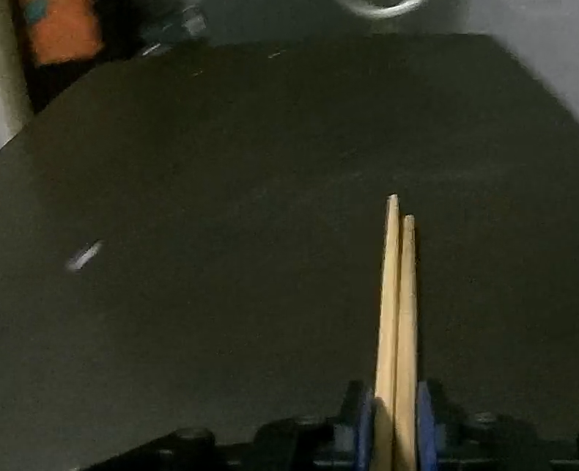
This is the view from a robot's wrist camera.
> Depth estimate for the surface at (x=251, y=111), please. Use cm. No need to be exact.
41cm
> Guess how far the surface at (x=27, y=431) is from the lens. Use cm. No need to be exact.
18cm
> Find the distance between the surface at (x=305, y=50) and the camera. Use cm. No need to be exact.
55cm
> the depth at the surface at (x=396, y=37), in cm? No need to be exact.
56cm
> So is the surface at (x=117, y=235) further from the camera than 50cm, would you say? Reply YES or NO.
NO
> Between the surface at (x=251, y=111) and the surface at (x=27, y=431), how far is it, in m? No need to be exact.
0.29m
